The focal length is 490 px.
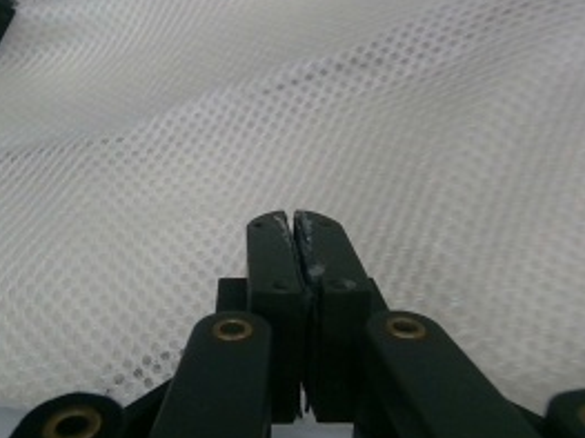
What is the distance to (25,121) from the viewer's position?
0.194 m

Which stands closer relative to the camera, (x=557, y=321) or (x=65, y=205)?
(x=557, y=321)

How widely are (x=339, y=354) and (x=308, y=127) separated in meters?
0.114

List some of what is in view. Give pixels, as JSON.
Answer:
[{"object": "mesh", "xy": [348, 105]}]

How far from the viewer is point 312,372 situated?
82 mm

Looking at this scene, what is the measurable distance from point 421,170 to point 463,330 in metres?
0.061

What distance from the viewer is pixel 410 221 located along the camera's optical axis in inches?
6.12

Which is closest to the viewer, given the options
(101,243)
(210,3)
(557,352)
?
(557,352)

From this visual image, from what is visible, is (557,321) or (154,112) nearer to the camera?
(557,321)

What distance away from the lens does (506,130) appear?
0.168m

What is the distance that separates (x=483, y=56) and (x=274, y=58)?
0.078 m

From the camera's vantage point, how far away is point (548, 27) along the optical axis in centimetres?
18.3

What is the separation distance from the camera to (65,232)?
169 millimetres

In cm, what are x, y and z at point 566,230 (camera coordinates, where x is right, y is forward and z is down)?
(7.8, 14.3, 0.3)

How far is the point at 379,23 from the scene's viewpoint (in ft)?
0.637

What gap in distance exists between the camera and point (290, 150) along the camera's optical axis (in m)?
0.176

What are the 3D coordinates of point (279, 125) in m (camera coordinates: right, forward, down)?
(-0.005, 0.182, -0.035)

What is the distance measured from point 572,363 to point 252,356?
0.084 meters
